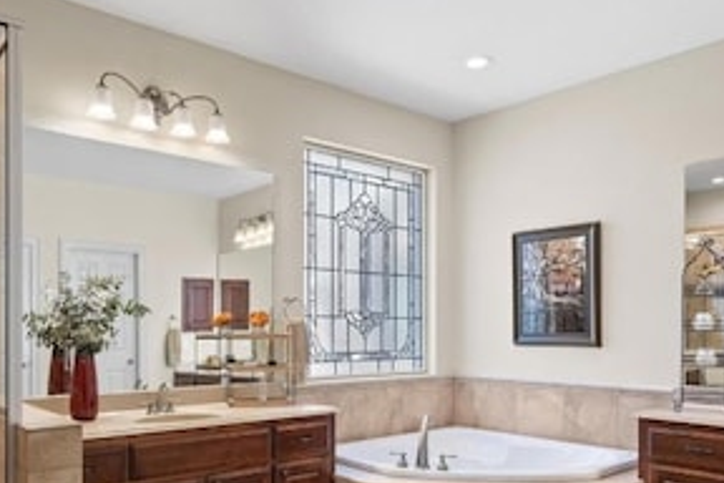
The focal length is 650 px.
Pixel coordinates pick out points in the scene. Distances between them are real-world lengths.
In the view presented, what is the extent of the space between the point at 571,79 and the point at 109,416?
11.1 feet

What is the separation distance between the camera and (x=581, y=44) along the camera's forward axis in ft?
12.5

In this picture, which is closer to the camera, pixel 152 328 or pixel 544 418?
pixel 152 328

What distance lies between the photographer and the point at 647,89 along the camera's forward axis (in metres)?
4.08

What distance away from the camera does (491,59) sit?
398cm

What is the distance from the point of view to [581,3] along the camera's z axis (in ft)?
11.1

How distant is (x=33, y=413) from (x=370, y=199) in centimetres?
290

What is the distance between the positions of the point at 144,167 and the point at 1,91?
3.83ft

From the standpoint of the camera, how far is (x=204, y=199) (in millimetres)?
3689

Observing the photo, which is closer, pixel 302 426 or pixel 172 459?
pixel 172 459

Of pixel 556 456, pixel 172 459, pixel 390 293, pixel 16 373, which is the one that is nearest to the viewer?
pixel 16 373

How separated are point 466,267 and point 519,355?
777mm

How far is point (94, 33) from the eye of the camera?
3299 millimetres

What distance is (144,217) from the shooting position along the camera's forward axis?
134 inches

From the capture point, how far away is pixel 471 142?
4968mm

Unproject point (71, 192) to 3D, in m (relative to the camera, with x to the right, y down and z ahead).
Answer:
(-1.42, -0.22, 3.14)

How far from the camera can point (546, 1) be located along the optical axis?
11.0 feet

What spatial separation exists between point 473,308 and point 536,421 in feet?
3.06

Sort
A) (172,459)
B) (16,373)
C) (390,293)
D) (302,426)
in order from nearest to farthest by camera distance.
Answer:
(16,373) < (172,459) < (302,426) < (390,293)

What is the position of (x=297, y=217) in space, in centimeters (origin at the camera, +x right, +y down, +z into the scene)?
(-41, -12, 404)

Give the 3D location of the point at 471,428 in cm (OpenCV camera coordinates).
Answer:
(76, 135, 453)

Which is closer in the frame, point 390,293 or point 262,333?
point 262,333

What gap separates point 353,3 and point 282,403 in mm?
2111
